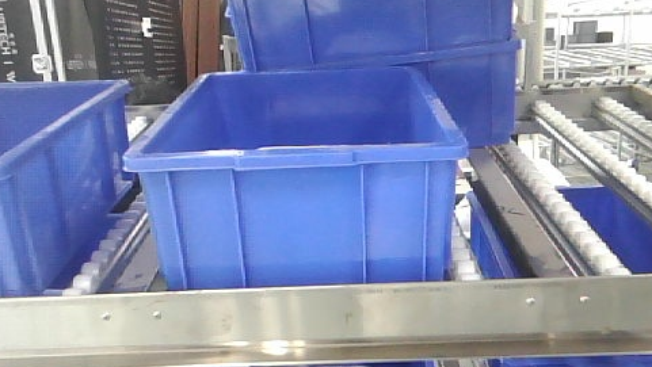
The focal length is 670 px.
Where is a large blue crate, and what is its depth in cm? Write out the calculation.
Location: (296, 20)
Endpoints: (232, 22), (511, 22)
Size in the image = 511 − 232 = 279 px
Real size ≈ 43.5 cm
Distance from the camera = focal length × real size ÷ size in the image = 670 × 43.5 ÷ 279 = 104.5 cm
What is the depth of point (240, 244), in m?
0.711
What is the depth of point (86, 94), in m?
1.029
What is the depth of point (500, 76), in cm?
111.3
